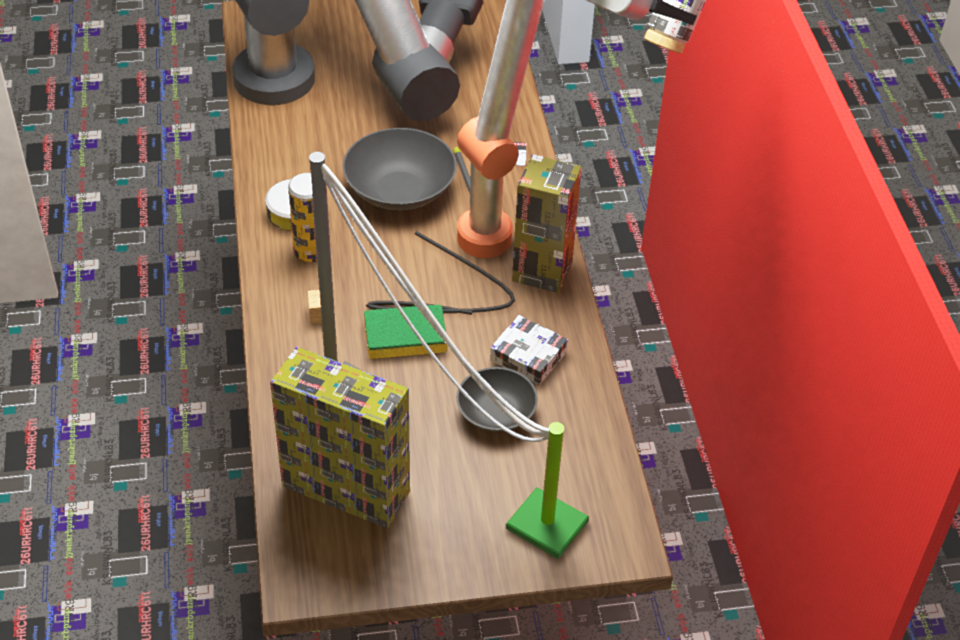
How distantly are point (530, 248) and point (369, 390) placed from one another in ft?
1.482

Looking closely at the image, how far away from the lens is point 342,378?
6.070 feet

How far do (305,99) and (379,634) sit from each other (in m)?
0.921

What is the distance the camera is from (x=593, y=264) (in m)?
3.300

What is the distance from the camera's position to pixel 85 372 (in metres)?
3.059

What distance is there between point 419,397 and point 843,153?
2.173 feet

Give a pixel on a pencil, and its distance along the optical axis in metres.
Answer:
[462, 167], 2.410 metres

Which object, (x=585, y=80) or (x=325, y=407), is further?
(x=585, y=80)

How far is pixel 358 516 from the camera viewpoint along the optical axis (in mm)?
1965

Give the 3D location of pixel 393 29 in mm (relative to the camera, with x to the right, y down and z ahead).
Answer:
(-133, -445, 2373)

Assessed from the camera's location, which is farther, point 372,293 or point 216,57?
point 216,57

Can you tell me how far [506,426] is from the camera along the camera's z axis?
2064 millimetres

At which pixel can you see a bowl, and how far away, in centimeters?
(399, 168), 241.2 centimeters

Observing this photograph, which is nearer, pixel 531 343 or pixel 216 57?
pixel 531 343

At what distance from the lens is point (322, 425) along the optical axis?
73.18 inches

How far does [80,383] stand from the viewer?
9.972ft

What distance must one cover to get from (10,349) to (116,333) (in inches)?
8.23

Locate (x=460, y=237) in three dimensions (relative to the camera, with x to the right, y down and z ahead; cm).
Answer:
(-2.9, -12.2, 228.3)

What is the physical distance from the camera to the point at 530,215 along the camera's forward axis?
215.1 cm
